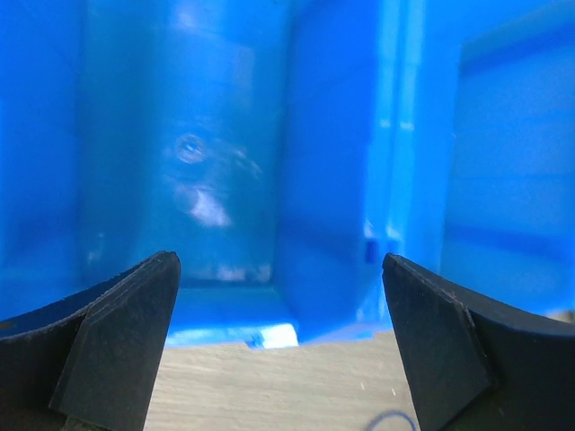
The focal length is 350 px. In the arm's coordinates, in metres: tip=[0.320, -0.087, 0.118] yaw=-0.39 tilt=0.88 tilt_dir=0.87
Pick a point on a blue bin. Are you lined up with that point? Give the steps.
Blue bin: pixel (282, 143)
Spot straight below the gripper: (231, 236)
Offset right in the image ~ 0.036 m
Offset up in the image ~ 0.065 m
Image right, in the arm's axes = (cos(yaw), sin(yaw)) = (cos(-0.39), sin(-0.39)) = (0.925, -0.380)
Image up, in the arm's axes = (-sin(yaw), cos(yaw)) = (0.380, 0.925)
Move = offset right * image right + offset up * image up = 0.036 * (0.925, -0.380) + 0.065 * (0.380, 0.925) = (0.058, 0.046) m
Goal = tip + move = (0.320, -0.087) + (0.058, 0.046) = (0.378, -0.041) m
Length of the move = sqrt(0.058**2 + 0.046**2) = 0.074 m
Lined up (within 0.02 m)? 0.074 >= 0.02, so no
